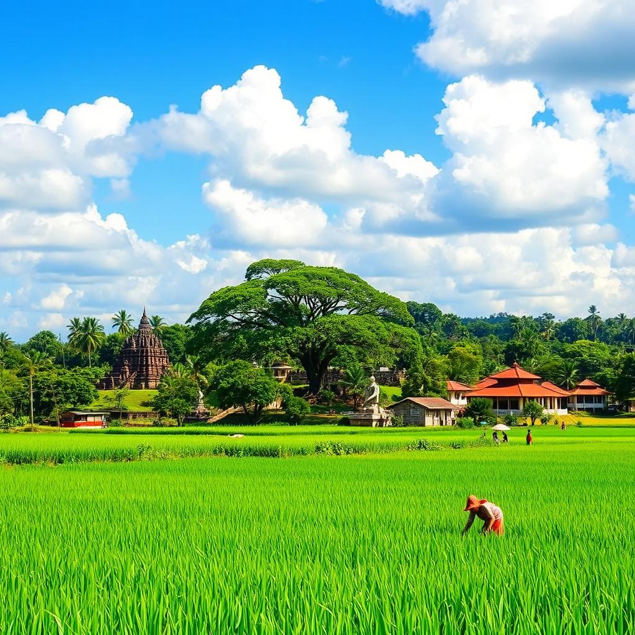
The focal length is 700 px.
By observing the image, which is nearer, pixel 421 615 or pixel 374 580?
pixel 421 615

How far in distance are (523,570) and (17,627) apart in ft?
14.5

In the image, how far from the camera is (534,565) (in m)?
7.15

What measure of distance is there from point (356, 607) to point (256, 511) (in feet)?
24.0

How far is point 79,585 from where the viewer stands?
6484 mm

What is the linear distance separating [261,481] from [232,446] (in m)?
13.0

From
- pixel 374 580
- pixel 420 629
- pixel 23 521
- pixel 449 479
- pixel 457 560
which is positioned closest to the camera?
pixel 420 629

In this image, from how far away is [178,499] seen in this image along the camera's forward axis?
1421cm

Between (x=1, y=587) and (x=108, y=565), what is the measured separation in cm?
125

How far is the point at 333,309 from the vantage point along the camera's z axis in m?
59.0

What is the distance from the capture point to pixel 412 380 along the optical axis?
228 ft

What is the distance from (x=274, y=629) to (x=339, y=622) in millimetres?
460

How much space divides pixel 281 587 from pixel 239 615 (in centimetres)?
109

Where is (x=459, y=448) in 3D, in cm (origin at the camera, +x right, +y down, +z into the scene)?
(693, 636, 3422)

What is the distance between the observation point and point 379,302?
2327 inches

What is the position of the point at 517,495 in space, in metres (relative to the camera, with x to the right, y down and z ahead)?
(4.09, 3.65, 14.38)

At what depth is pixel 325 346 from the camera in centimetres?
5744

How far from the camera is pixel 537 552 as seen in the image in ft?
26.1

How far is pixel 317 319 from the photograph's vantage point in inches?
2147

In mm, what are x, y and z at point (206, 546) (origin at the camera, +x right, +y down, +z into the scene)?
(-1399, 2879, 8828)

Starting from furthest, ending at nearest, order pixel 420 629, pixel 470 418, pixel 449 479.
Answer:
pixel 470 418 → pixel 449 479 → pixel 420 629

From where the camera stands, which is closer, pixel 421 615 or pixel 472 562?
pixel 421 615
